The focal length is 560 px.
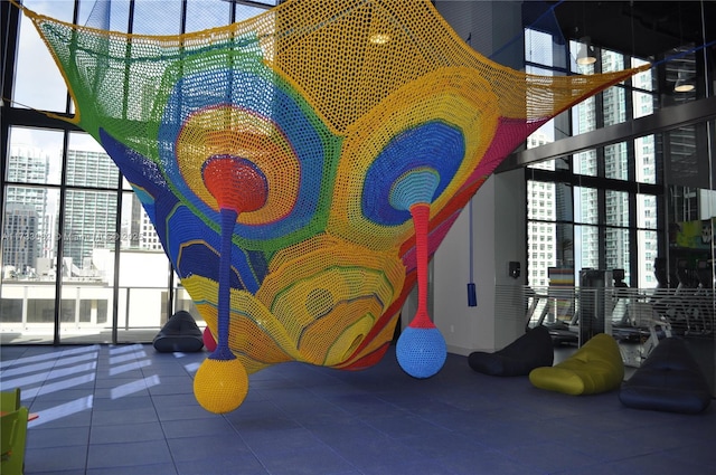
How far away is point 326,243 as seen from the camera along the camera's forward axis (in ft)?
13.0

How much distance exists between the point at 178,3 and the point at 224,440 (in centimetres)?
273

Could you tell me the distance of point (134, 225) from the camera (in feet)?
29.4

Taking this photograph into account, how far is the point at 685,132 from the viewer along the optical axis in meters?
5.48

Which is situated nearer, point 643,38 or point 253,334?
point 253,334

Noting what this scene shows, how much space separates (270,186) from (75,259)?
649 centimetres

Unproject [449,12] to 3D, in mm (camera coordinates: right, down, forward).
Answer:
(1044, -2575, 6426)

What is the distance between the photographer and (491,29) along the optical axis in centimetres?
600

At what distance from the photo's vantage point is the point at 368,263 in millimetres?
4191

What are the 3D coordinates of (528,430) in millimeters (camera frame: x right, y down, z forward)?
(1220, 1384, 4012)

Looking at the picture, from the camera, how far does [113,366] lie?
6.66 meters

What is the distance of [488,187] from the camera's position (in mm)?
7828

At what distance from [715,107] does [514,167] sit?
2812 millimetres

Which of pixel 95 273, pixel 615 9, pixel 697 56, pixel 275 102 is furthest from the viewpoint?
pixel 95 273

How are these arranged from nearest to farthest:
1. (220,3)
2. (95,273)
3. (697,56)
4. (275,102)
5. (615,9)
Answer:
(275,102) < (220,3) < (697,56) < (615,9) < (95,273)

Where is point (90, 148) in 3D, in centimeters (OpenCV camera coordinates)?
(-423, -141, 887)

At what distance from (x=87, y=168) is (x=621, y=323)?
7.90 meters

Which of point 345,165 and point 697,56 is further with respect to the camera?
point 697,56

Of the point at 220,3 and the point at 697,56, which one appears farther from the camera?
the point at 697,56

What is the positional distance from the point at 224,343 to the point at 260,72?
5.04 feet

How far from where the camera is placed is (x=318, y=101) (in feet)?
10.0

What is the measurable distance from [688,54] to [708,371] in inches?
122

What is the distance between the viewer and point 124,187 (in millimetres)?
8922
